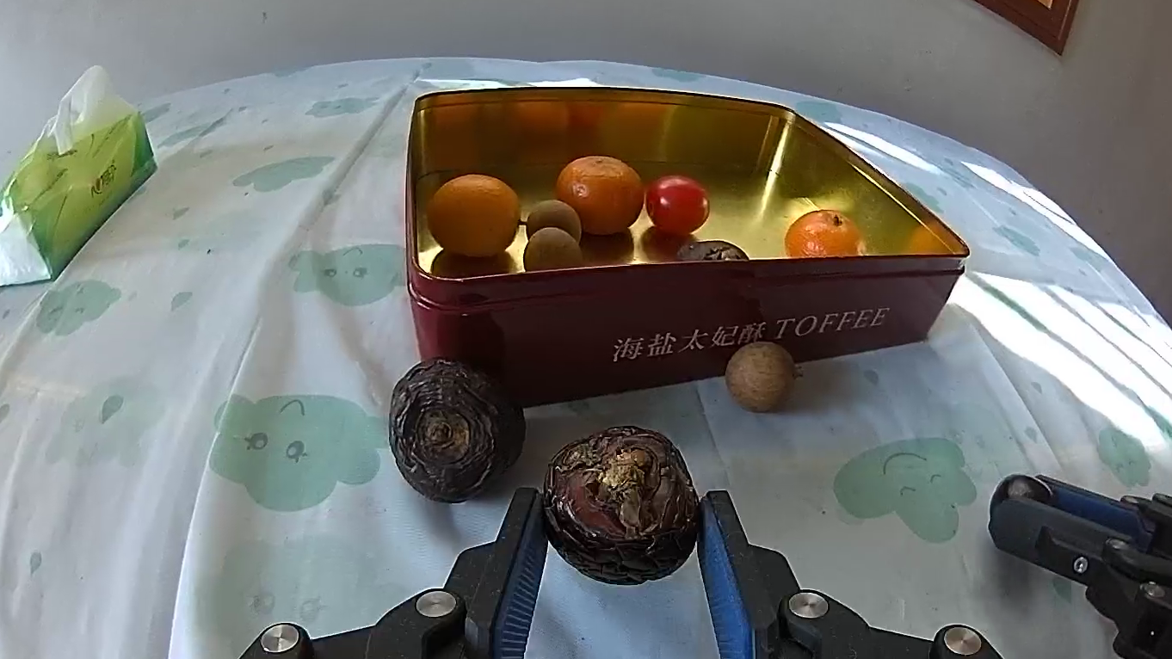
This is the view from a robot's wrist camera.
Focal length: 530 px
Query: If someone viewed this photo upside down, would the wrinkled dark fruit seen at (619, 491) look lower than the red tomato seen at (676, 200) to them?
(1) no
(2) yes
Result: 1
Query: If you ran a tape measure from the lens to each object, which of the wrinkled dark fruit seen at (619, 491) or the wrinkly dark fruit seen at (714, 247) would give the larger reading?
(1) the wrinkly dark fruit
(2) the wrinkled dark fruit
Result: 1
